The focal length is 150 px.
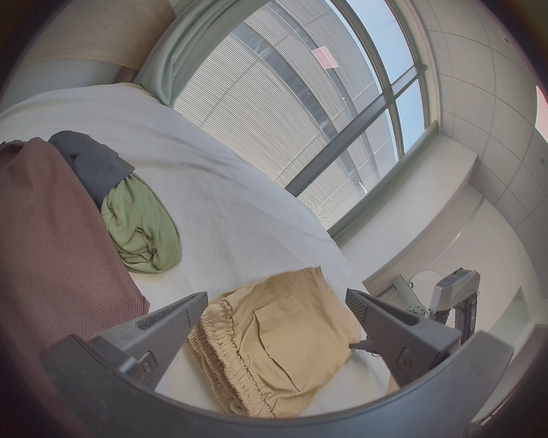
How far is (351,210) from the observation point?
1937 mm

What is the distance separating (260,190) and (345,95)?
52.62 inches

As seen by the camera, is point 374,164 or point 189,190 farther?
point 374,164

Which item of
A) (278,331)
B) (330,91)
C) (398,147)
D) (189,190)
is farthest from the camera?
(398,147)

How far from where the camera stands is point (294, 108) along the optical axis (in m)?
1.051

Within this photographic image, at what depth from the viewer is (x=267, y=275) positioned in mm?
308

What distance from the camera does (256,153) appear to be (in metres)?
1.221

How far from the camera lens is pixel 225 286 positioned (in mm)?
214

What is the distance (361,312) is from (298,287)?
23.6 centimetres

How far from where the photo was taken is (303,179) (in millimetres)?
1485

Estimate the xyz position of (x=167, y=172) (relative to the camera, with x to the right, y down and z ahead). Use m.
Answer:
(-0.239, -0.107, 0.282)

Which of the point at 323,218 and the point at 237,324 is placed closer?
the point at 237,324

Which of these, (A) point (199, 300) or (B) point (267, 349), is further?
(B) point (267, 349)

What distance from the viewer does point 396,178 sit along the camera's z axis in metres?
1.704

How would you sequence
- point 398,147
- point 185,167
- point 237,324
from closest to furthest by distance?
point 237,324 → point 185,167 → point 398,147

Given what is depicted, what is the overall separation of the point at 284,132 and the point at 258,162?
0.357m

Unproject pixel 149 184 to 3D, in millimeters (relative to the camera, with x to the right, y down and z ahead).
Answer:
(-231, -65, 221)

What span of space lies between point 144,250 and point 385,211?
2369 mm

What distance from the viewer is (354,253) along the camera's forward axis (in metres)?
1.911

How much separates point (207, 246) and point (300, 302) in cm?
21.0

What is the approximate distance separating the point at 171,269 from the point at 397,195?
8.052 feet

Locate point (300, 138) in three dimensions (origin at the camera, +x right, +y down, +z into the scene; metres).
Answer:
(0.254, -0.757, 1.267)

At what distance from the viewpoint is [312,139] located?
131.1 centimetres
